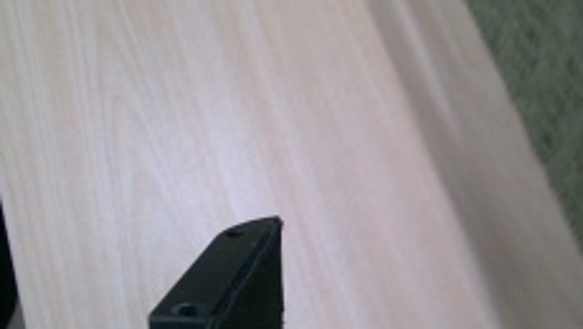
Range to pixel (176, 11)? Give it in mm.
Around 300mm

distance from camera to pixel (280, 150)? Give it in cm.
Around 26cm

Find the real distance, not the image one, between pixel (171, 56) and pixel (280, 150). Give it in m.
Around 0.08m

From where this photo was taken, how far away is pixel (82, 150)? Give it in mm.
Around 287mm

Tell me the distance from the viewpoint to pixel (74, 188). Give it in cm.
Around 28cm

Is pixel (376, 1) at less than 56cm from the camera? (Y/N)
Y

